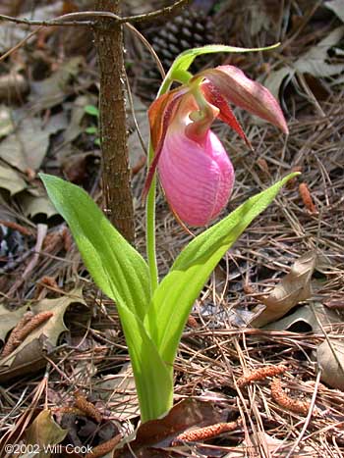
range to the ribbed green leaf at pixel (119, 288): 0.585 m
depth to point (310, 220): 0.761 m
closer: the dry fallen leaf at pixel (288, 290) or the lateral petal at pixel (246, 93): the lateral petal
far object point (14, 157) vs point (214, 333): point (14, 157)
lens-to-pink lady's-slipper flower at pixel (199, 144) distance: 0.548 m
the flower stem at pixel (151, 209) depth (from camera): 0.580 m
